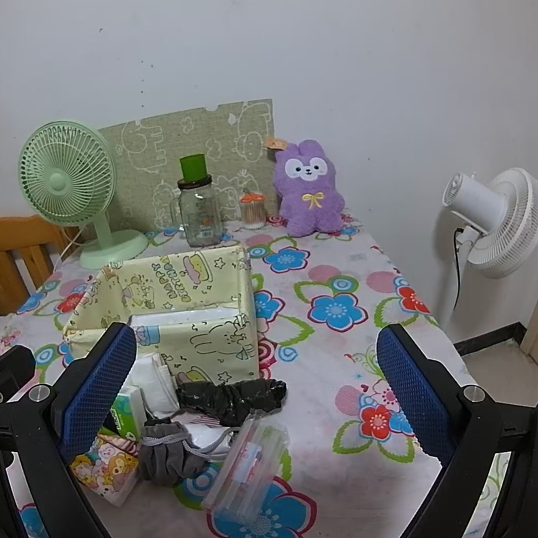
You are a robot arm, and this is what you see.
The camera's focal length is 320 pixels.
> Which sits closer to the frame's right border: the white fan at x=504, y=215 or the purple plush bunny?
the white fan
> Want the green desk fan at x=65, y=164 closer to the image centre? Push it from which side, right or left?
left
> If this image had been mistakenly mirrored left-to-right, on which side of the purple plush bunny would the white fan at x=504, y=215 appear, right or left?
left
